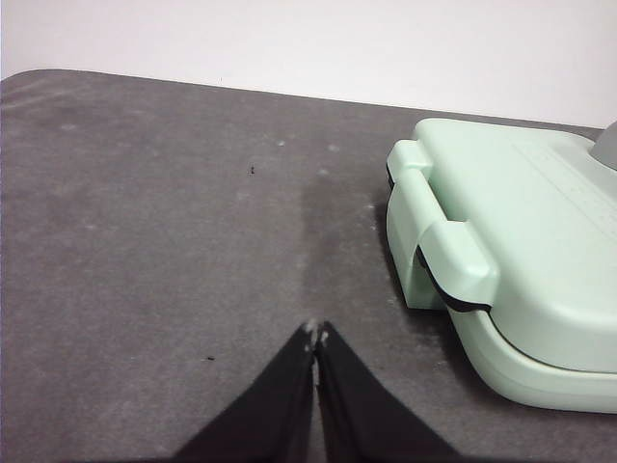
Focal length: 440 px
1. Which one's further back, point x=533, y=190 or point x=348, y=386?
point x=533, y=190
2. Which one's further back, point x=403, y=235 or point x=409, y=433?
point x=403, y=235
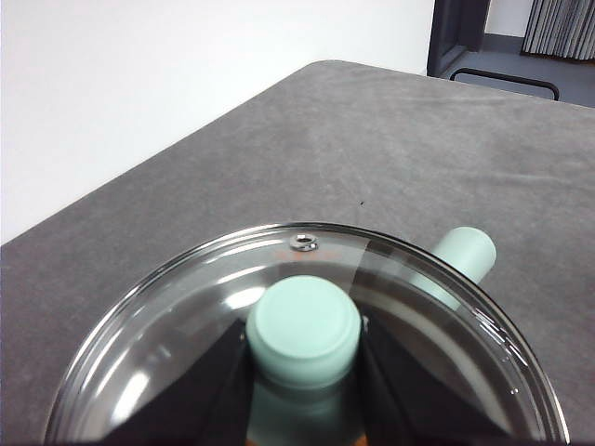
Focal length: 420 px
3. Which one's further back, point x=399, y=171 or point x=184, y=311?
point x=399, y=171
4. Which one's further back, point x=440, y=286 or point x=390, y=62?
point x=390, y=62
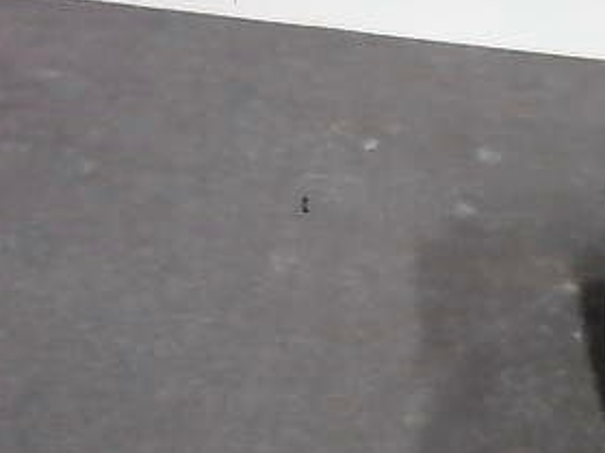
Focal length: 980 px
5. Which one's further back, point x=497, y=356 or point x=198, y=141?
point x=198, y=141
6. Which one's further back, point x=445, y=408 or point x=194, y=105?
point x=194, y=105
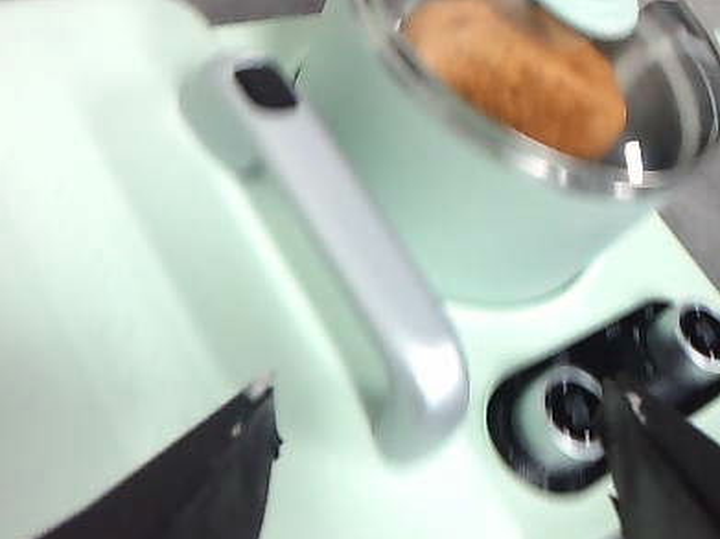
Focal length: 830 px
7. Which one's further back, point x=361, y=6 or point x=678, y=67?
point x=678, y=67
